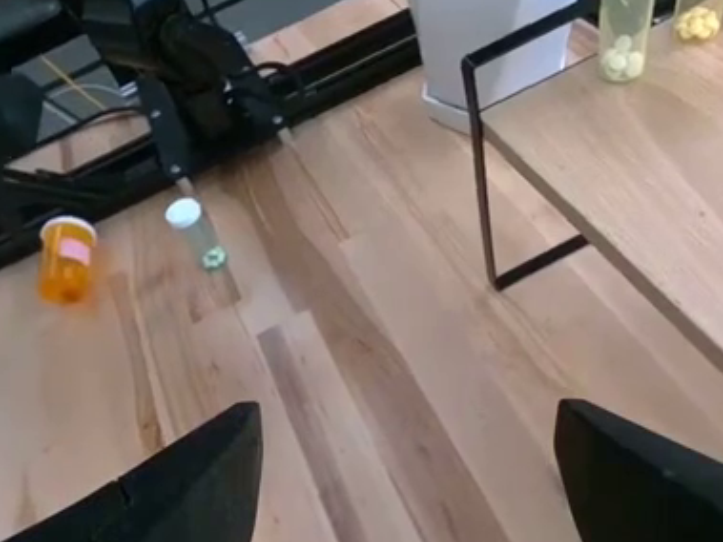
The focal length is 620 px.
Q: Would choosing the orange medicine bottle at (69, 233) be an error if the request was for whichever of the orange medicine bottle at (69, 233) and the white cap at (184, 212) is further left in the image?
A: no
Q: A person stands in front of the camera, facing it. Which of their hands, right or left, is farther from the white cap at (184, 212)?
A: left
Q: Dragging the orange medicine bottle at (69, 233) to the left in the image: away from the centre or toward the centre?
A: away from the centre
